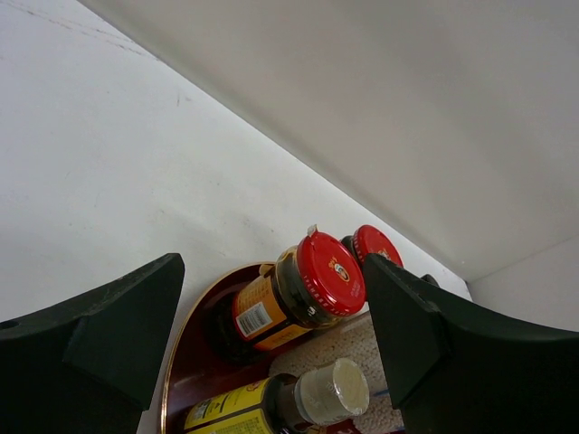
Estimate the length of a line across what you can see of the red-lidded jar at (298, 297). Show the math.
True size ≈ 13.9 cm
Endpoints: (225, 357), (351, 256)
Apparent size = √((351 - 225)² + (357 - 256)²) = 161 px
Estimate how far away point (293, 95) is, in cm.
57.9
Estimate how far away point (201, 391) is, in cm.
28.2
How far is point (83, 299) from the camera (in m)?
0.093
